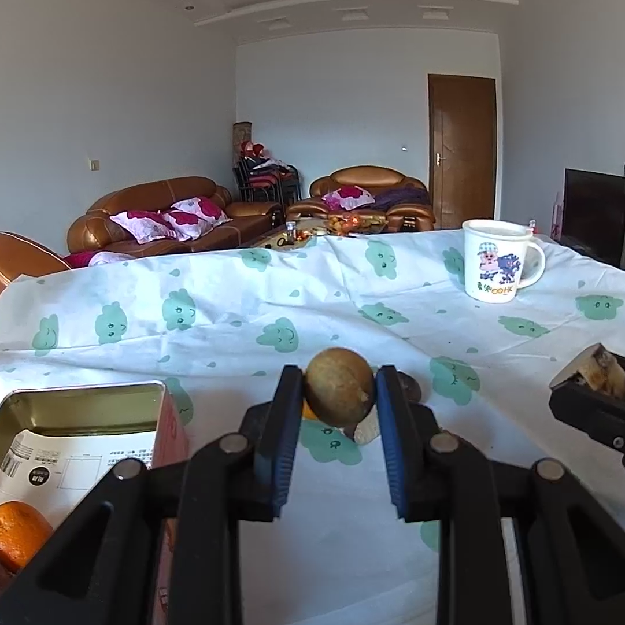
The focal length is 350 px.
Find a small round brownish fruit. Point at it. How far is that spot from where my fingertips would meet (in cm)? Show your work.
Where the fingertips would meet: pixel (337, 379), depth: about 13.1 cm
Small round brownish fruit: pixel (337, 378), depth: about 11.2 cm
Forward = object depth - fingertip depth = 11.2 - 13.1 = -1.9 cm
Right of the fingertips: about 0.0 cm
Down from the fingertips: about -0.5 cm
Straight-line distance = sqrt(forward^2 + right^2 + down^2) = sqrt((-1.9)^2 + 0.0^2 + (-0.5)^2) = 2.0 cm
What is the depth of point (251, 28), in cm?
351.4
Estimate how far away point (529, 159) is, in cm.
310.8
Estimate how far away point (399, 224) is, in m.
3.369
